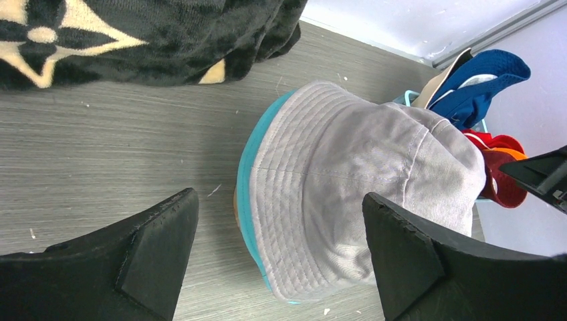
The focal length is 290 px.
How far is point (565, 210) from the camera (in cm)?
39.4
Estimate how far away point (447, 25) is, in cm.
67.4
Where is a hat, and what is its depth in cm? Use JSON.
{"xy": [337, 147], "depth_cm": 23.1}
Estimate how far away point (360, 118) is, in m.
0.237
